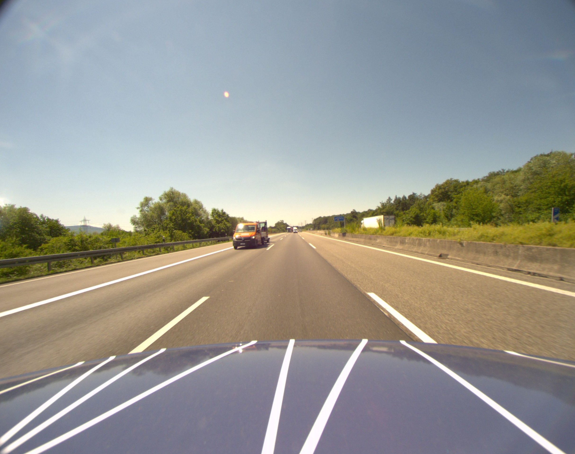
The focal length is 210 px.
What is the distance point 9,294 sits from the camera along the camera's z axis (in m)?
6.76

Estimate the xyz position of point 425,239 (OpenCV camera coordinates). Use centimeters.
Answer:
(812, 72, 1242)

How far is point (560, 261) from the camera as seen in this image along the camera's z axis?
2566 millimetres

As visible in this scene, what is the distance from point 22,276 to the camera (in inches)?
403

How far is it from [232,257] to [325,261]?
608 centimetres

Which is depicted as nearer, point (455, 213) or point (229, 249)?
point (229, 249)

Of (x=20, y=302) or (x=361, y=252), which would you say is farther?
(x=361, y=252)

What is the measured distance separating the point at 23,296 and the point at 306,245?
657 inches

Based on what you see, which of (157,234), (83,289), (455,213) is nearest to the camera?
(83,289)

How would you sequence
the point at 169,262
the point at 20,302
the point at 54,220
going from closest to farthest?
the point at 20,302 → the point at 169,262 → the point at 54,220

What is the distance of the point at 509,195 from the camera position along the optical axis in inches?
1397

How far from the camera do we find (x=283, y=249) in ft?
58.6

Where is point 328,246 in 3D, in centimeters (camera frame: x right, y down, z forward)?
(354, 172, 1822)

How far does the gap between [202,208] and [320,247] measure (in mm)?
33806

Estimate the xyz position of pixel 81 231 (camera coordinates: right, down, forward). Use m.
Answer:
(-15.22, 0.37, 16.25)

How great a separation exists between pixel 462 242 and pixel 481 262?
1.28m

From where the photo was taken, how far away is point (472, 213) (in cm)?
3433

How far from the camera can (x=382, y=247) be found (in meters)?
16.4

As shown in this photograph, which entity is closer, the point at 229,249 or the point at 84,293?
the point at 84,293

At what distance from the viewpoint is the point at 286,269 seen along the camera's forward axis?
8769 mm

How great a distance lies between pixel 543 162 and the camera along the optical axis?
33116 millimetres

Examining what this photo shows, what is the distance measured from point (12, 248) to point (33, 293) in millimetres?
6966

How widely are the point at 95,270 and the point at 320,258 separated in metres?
11.3
